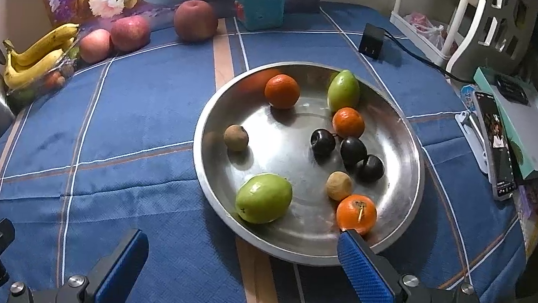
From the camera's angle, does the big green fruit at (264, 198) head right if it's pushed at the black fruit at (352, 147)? yes
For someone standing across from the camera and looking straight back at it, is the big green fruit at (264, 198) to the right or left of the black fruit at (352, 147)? right
